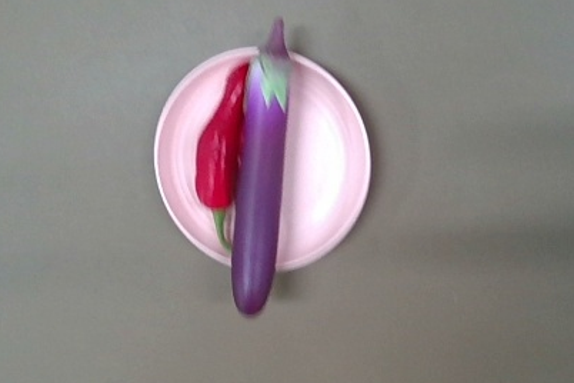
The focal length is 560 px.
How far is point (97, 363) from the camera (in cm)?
60.4
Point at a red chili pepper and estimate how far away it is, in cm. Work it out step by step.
Location: (220, 140)
Edges: (198, 151), (237, 155)
Span in pixels = √((237 − 198)² + (155 − 151)²) = 39 px
True span ≈ 3.6 cm
Distance from the camera = focal length × true span / span in pixels = 560 × 3.6 / 39 = 51.7 cm
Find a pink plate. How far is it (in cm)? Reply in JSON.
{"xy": [329, 157], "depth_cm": 50.2}
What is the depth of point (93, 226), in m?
0.57
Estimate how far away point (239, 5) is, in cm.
49.4
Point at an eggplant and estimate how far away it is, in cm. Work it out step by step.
Location: (259, 190)
Edges: (249, 315), (272, 29)
Span in pixels = √((272 − 249)² + (315 − 29)²) = 287 px
True span ≈ 24.5 cm
Distance from the camera = focal length × true span / span in pixels = 560 × 24.5 / 287 = 47.8 cm
